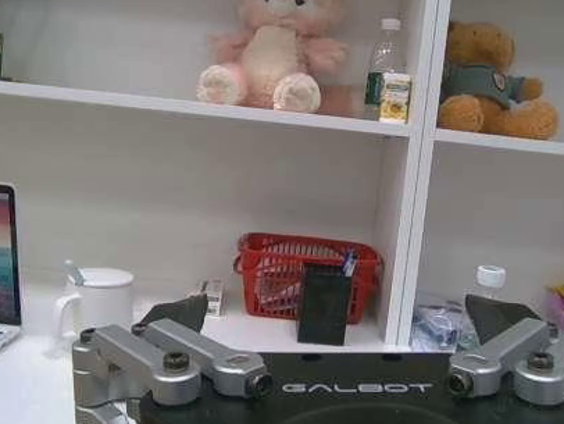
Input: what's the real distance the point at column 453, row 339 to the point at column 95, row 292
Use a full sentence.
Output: The distance separating the point at column 453, row 339 and the point at column 95, row 292 is roughly 52.1 centimeters.
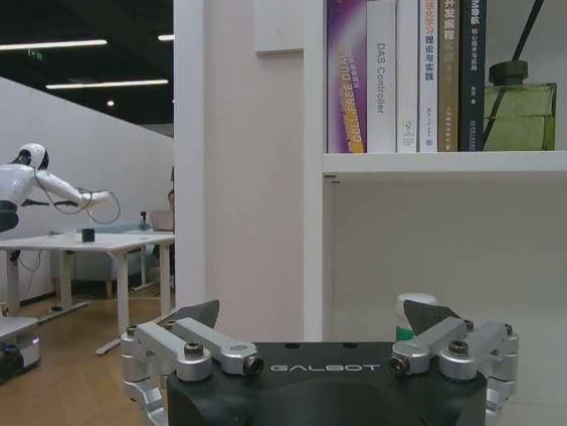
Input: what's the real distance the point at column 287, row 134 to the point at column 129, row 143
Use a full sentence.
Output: The distance separating the point at column 287, row 134 and the point at column 129, row 143 is roughly 521.4 centimeters.
